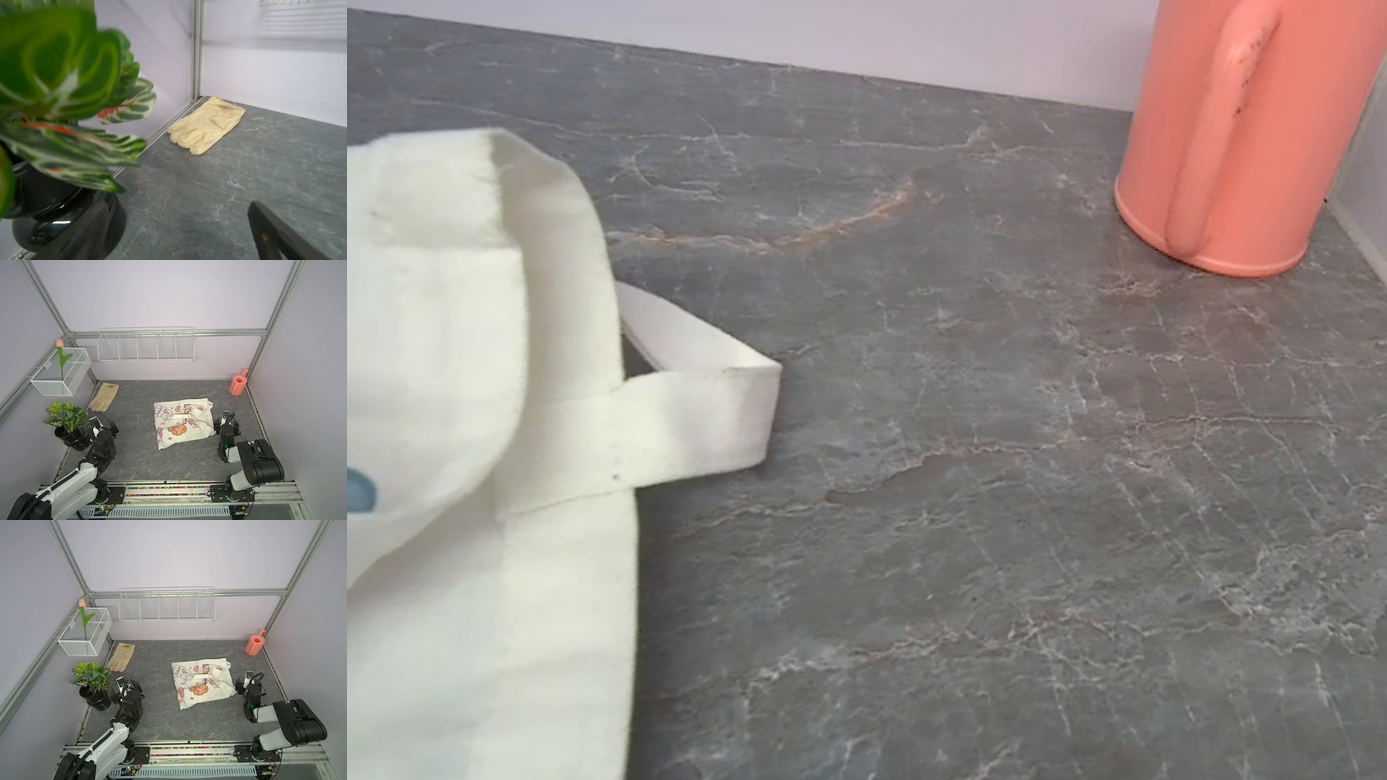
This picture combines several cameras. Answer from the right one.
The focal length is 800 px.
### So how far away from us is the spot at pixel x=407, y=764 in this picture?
Roughly 180 mm.

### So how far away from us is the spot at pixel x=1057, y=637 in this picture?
Roughly 196 mm.

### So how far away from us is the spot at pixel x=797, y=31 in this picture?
Roughly 455 mm.

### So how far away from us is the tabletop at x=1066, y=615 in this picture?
Roughly 202 mm.

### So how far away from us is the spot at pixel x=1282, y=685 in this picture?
Roughly 183 mm.

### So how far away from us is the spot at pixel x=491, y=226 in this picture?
Roughly 205 mm.

